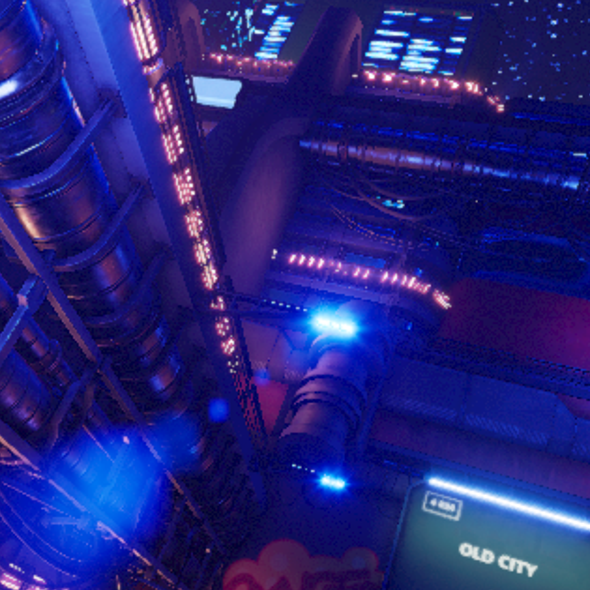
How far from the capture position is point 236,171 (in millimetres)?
34017

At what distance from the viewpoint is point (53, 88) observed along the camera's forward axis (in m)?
7.47

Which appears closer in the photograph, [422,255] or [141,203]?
[141,203]

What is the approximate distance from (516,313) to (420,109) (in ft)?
51.7

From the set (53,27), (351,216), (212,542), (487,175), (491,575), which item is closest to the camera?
(53,27)

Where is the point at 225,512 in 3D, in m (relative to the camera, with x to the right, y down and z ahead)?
(-2.42, 7.54, 19.71)

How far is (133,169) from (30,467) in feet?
17.1

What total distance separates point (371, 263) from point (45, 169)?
39.0m

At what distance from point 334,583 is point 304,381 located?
8260mm

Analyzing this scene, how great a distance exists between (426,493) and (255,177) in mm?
22378

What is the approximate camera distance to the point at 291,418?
25.0 m

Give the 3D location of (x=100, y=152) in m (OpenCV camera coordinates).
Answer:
(-3.11, -2.18, 9.68)

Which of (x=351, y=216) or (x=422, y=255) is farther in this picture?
(x=351, y=216)

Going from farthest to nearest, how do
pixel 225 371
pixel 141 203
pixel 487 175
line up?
pixel 487 175 > pixel 225 371 > pixel 141 203

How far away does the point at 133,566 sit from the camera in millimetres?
15114

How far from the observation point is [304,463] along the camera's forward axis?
23279 mm

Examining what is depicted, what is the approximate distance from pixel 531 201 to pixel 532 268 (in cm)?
507

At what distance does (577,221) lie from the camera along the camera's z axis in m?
47.3

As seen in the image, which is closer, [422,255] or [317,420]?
[317,420]

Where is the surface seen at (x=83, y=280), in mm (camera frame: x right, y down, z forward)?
(-3431, -210, 9538)

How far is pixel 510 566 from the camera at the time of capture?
22268 mm

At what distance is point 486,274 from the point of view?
4513cm

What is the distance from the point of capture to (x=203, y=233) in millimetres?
23265
